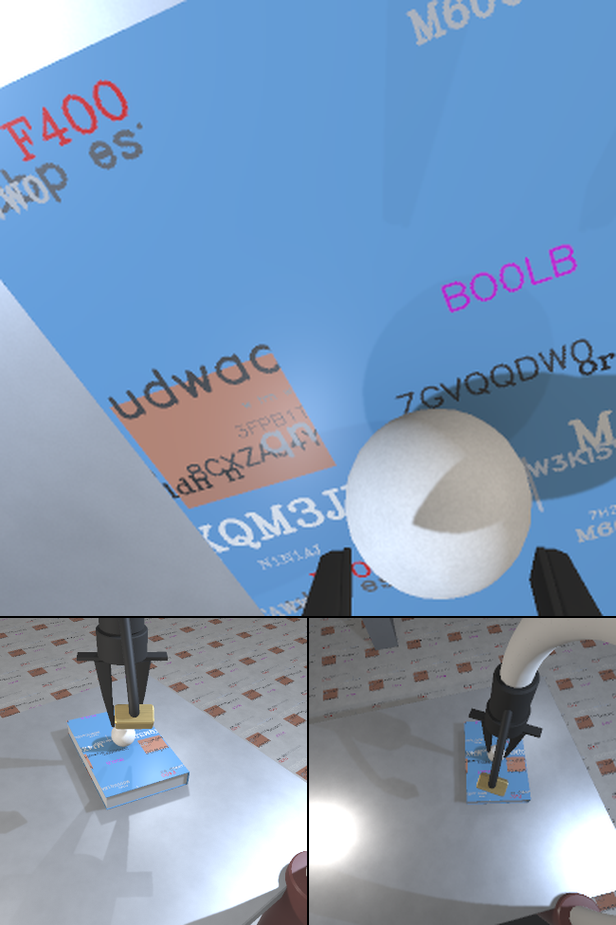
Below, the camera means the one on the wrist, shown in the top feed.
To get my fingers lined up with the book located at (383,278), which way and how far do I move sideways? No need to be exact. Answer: left by 0.01 m
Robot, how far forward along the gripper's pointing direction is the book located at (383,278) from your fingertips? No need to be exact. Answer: 0.05 m
